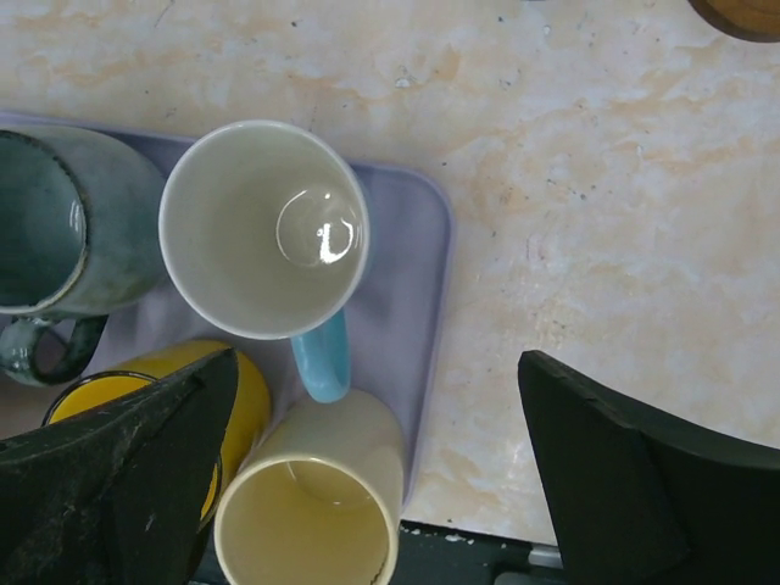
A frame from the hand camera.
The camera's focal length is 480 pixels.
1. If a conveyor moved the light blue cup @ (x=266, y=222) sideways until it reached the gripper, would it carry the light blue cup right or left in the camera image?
right
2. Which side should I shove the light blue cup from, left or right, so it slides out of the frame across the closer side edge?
right
